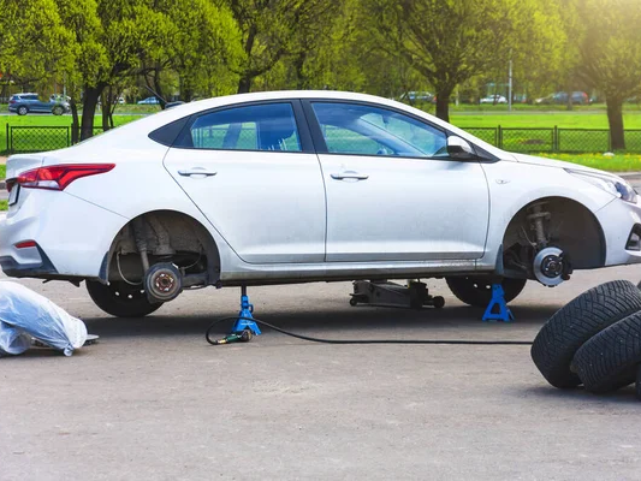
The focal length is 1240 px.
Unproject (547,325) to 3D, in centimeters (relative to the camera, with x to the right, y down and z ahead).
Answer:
(129, 48, 703)

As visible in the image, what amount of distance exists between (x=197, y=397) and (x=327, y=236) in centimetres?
245

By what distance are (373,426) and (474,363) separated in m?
1.90

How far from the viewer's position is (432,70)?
41.5 metres

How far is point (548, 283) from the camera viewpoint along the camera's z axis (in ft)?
31.0

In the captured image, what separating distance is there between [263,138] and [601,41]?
3497cm

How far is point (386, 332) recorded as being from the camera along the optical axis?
9.23 m

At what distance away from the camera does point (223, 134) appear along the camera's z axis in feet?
29.9

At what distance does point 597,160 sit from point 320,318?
25.4 meters

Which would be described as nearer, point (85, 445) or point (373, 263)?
point (85, 445)

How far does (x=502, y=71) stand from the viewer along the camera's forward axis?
1604 inches

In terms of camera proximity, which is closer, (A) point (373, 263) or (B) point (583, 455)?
(B) point (583, 455)

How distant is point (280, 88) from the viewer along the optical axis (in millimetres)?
43235

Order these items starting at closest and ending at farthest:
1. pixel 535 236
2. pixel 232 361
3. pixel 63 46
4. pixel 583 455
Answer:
pixel 583 455 → pixel 232 361 → pixel 535 236 → pixel 63 46

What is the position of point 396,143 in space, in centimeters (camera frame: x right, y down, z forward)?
(57, -73, 939)

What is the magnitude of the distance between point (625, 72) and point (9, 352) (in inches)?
1426

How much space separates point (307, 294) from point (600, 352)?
5.12 m

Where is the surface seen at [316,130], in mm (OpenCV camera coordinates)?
(-27, -818, 9251)

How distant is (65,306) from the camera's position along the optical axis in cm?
1060

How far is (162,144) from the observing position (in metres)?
8.95

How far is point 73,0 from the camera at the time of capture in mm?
33538

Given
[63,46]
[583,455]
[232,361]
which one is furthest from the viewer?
[63,46]

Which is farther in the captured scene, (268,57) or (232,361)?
(268,57)
